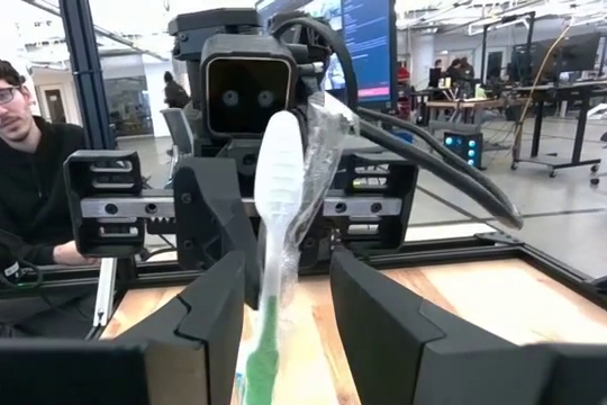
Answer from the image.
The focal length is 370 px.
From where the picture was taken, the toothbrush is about 12.1cm away.
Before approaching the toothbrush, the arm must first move 0.1cm to the left and 2.4cm up.
